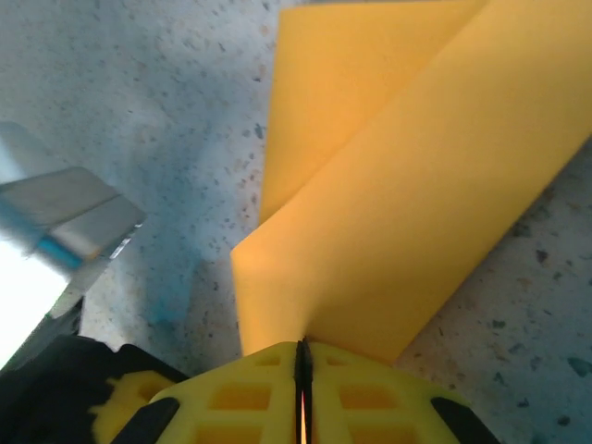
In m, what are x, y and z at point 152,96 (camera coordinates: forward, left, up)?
(0.154, 0.062, 0.055)

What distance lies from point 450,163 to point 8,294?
0.091 meters

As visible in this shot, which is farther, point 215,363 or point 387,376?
point 215,363

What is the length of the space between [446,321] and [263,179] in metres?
0.065

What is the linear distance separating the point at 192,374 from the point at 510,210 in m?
0.140

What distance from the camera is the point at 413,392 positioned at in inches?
2.53

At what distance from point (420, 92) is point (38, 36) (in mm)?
280

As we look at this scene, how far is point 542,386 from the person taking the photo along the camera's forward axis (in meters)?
0.070

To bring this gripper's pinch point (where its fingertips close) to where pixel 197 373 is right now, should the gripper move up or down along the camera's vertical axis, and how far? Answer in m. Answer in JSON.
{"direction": "down", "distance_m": 0.028}

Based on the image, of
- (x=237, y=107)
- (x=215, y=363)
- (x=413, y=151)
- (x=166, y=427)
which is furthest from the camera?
(x=215, y=363)

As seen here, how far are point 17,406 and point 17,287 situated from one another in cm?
5.1

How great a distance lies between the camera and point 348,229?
3.39 inches

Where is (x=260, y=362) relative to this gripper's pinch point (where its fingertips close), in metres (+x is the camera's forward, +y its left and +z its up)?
(-0.015, 0.009, 0.005)

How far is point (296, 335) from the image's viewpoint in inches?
3.88

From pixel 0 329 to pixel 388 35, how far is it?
10.4cm

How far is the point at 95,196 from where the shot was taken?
9.3 cm

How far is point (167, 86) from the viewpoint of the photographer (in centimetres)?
14.6

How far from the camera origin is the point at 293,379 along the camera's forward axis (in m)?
0.070

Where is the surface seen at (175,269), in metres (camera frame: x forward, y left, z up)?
(0.156, 0.053, -0.019)

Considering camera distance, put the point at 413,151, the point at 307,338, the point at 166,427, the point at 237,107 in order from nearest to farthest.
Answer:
the point at 166,427, the point at 413,151, the point at 307,338, the point at 237,107

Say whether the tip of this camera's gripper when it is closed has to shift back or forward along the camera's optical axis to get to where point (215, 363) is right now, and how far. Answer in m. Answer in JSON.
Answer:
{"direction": "forward", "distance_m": 0.051}

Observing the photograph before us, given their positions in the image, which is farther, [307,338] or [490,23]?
[307,338]

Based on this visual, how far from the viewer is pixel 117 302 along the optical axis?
201mm

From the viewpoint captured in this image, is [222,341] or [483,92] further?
[222,341]

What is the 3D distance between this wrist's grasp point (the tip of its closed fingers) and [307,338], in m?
0.006

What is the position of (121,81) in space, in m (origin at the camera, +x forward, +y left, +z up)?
(0.171, 0.084, 0.069)

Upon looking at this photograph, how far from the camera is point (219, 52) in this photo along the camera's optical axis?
0.402 ft
